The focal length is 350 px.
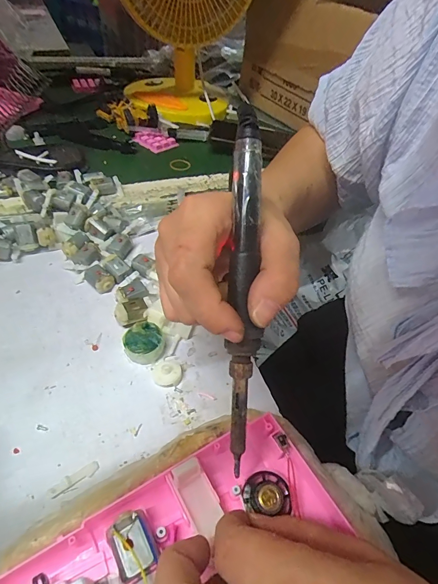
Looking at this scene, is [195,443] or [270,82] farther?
[270,82]

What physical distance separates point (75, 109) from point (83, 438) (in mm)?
548

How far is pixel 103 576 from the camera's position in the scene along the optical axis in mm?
172

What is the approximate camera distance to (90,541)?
0.588 feet

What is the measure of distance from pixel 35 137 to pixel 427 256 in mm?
554

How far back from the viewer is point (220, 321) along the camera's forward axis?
16.4cm

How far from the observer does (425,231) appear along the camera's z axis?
0.196 metres

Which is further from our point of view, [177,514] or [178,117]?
[178,117]

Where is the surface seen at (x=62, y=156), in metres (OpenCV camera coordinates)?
(-0.218, -0.188, 0.483)

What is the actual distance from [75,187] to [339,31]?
0.452m

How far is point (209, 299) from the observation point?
0.162 metres

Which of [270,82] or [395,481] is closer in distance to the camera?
[395,481]

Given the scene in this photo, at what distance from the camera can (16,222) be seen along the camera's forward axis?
352 millimetres

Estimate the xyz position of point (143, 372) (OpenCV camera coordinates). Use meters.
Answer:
(-0.061, 0.066, 0.283)

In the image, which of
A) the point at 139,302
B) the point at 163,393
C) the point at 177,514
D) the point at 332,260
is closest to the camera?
the point at 177,514

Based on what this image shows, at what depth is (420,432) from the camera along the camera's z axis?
0.721 ft

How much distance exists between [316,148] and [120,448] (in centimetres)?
31.2

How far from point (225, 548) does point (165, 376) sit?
146mm

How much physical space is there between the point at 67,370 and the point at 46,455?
0.210 ft

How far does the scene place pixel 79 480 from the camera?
0.227 meters

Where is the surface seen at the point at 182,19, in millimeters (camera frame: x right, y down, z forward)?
(-55, -403, 513)

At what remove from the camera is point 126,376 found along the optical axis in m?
0.280

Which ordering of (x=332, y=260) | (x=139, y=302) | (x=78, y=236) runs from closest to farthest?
(x=139, y=302), (x=78, y=236), (x=332, y=260)
